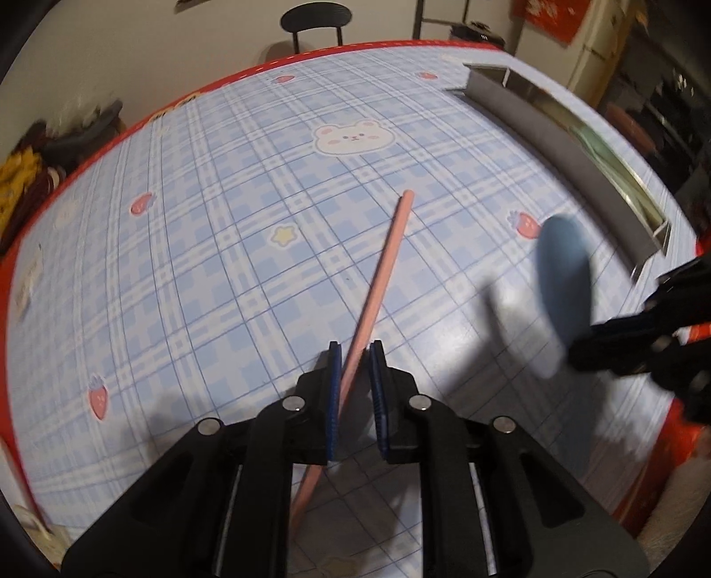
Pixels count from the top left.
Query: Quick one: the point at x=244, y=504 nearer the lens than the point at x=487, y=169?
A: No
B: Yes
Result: B: Yes
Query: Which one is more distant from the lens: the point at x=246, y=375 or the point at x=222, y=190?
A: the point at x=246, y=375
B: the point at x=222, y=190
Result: B: the point at x=222, y=190
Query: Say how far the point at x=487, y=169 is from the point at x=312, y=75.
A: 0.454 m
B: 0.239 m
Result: B: 0.239 m
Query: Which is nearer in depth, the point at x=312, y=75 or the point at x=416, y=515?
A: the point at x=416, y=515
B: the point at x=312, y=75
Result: A: the point at x=416, y=515
